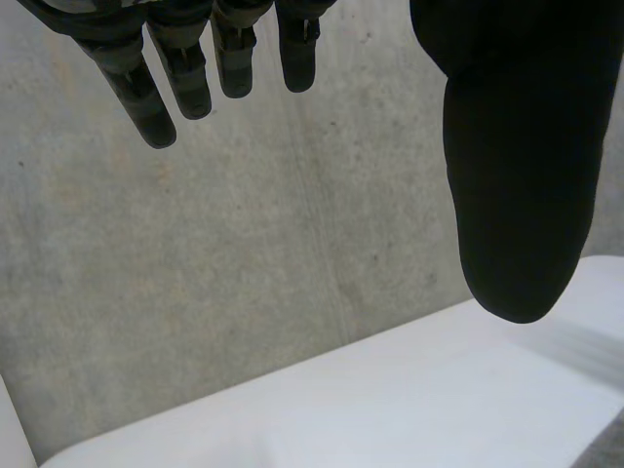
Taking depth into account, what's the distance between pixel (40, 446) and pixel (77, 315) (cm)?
22.6 centimetres

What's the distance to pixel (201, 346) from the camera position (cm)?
68.7 centimetres

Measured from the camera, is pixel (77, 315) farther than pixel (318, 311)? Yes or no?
No

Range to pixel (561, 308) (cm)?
68.2 centimetres

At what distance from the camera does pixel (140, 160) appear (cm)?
63.6 centimetres

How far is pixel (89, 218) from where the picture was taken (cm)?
62.2 centimetres

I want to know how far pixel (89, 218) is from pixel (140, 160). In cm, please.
12.7 centimetres

